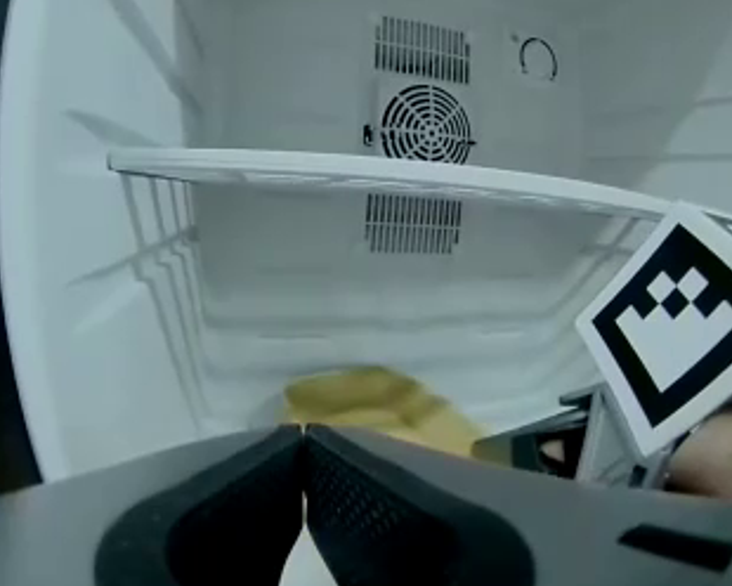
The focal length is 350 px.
The distance between the lens and the spot at pixel <402, 261> is 31.3 cm.
From the look of it, the shelf at <364, 173> is 10.8 cm from the camera.
Relative to the camera, the spot at pixel <461, 485> sits at a depth of 7.8 cm.
Between the spot at pixel <525, 124> and the spot at pixel <90, 185>, the object deeper in the scene is the spot at pixel <525, 124>.
The depth of the spot at pixel <24, 388> is 5.7 cm.
The spot at pixel <475, 298> has a depth from the camera of 34.8 cm.
Seen from the camera, the spot at pixel <341, 166> lies at a depth of 10.6 cm.
